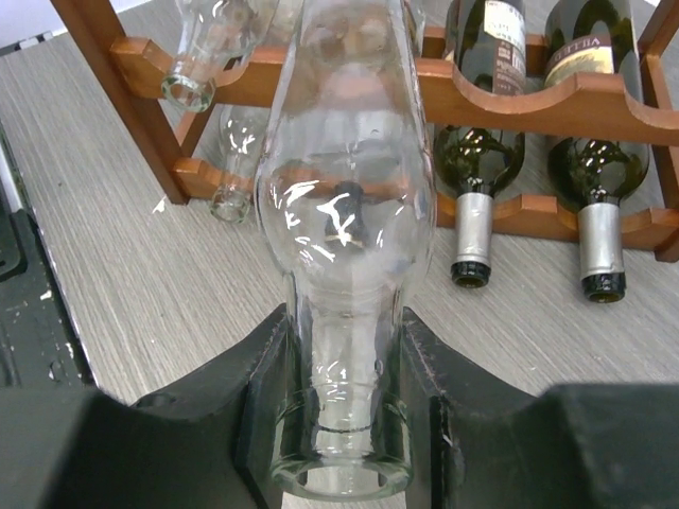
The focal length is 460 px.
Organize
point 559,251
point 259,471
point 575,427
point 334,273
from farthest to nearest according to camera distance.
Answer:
point 559,251 > point 334,273 > point 259,471 > point 575,427

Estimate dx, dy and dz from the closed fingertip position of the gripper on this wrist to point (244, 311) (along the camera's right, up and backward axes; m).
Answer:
(-0.075, -0.024, -0.209)

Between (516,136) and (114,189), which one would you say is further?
(114,189)

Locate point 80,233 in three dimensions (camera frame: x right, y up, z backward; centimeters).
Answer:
(-22.7, 1.8, -40.7)

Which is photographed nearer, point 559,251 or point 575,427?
point 575,427

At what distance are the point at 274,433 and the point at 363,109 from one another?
0.09 m

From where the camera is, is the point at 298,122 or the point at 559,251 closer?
the point at 298,122

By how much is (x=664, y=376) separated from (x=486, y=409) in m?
0.33

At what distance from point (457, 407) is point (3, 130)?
576 millimetres

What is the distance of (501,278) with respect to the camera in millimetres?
359

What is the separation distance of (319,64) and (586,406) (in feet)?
0.43

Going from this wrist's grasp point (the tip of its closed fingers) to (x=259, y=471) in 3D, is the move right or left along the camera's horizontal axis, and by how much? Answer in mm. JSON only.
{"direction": "left", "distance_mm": 17}

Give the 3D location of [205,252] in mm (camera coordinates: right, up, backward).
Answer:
(-112, 1, -389)

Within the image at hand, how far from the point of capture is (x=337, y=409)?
102 mm

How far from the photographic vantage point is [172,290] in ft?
1.22

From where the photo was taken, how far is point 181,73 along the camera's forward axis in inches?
10.84

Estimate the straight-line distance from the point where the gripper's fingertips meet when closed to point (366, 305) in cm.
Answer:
3.9

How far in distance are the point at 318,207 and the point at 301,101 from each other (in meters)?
0.04

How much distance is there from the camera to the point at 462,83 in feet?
0.89

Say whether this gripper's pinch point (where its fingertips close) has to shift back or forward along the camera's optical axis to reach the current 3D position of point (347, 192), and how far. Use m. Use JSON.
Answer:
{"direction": "back", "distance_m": 0.030}

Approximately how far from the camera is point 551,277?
35.7cm

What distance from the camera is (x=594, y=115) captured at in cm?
26.2

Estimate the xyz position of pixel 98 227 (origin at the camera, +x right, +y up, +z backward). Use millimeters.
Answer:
(-212, 24, -408)

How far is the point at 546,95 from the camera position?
0.27 m

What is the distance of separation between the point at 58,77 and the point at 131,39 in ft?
0.98

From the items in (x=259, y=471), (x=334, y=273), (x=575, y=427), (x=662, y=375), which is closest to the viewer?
(x=575, y=427)

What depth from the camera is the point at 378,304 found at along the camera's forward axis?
4.41 inches
